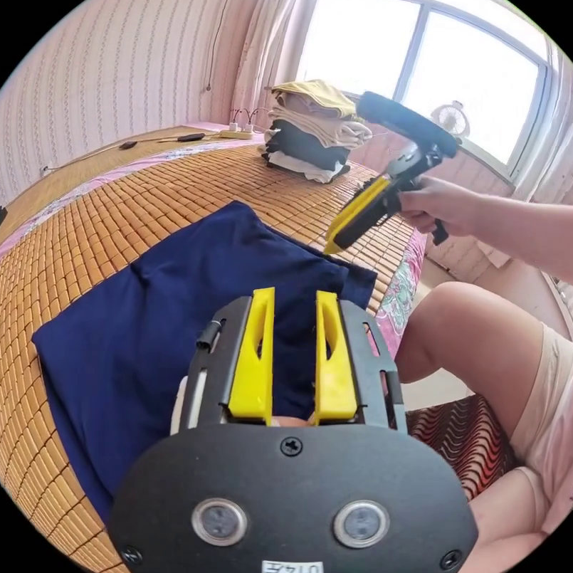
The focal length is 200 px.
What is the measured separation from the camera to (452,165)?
1099 millimetres

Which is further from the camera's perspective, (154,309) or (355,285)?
(355,285)

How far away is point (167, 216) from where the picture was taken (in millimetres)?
444

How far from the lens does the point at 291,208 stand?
529 millimetres

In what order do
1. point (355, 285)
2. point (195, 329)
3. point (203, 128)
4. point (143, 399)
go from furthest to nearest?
point (203, 128), point (355, 285), point (195, 329), point (143, 399)

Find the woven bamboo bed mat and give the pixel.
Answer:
(62, 225)

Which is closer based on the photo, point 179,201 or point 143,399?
point 143,399

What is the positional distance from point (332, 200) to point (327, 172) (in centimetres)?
16.9

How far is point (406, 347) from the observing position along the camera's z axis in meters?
0.44

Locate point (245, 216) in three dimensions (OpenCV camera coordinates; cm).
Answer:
(-8.8, -15.1, 41.2)

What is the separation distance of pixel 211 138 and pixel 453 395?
2309mm

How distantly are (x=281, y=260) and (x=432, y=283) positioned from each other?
1778 mm

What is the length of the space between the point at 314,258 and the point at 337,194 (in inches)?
16.37

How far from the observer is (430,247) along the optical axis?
1646 millimetres

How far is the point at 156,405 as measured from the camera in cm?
17.6

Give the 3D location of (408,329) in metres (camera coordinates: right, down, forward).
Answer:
(0.302, 0.107, 0.436)

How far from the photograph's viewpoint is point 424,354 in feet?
1.29

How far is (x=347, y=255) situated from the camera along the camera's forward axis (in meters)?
0.43
